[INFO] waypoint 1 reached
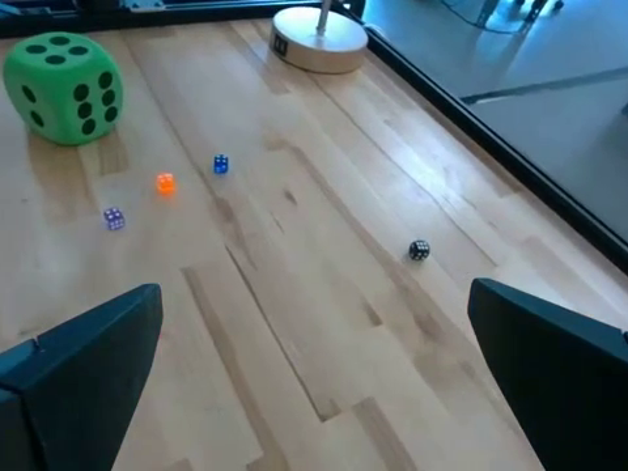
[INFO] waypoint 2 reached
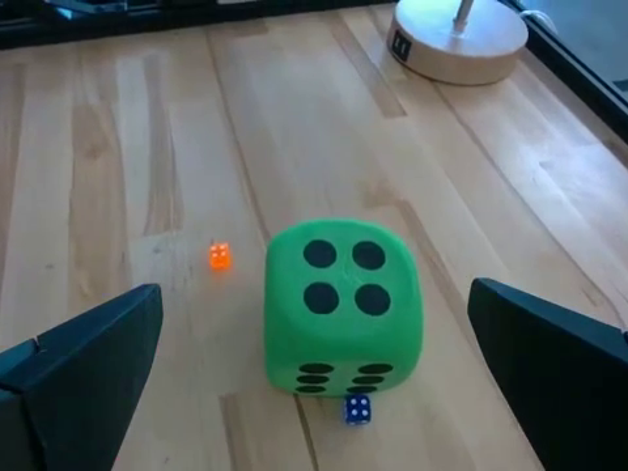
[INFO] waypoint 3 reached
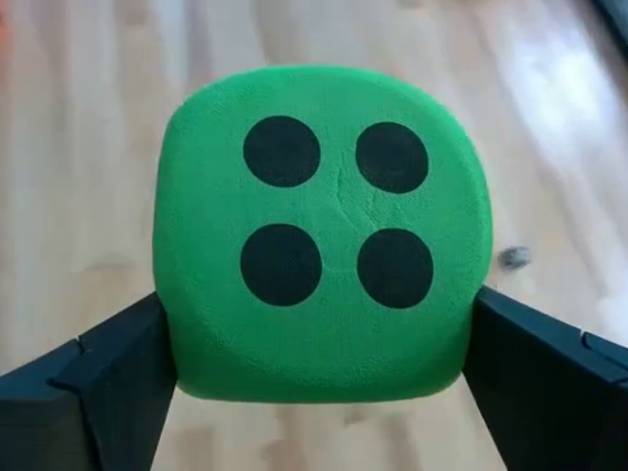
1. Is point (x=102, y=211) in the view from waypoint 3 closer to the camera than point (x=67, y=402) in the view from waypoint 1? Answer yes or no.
no
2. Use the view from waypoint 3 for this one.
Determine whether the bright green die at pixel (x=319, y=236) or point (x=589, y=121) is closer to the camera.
bright green die at pixel (x=319, y=236)
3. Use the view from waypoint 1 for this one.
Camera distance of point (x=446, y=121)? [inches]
22.6
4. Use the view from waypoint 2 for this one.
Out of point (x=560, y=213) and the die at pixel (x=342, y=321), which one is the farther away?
point (x=560, y=213)
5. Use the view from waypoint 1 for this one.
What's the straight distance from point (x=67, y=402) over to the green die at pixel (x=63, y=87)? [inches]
15.0
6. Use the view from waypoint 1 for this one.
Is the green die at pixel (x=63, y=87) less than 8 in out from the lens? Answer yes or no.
no
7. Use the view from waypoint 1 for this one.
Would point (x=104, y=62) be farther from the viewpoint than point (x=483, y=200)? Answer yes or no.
no
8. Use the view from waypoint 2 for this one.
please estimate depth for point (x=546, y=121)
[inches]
16.7
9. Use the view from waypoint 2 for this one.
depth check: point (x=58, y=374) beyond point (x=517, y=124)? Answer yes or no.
no
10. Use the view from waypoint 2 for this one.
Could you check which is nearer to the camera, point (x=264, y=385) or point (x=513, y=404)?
point (x=513, y=404)
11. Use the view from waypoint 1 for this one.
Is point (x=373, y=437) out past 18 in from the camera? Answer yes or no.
no
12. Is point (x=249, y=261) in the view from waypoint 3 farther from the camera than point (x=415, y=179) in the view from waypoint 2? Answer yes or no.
no
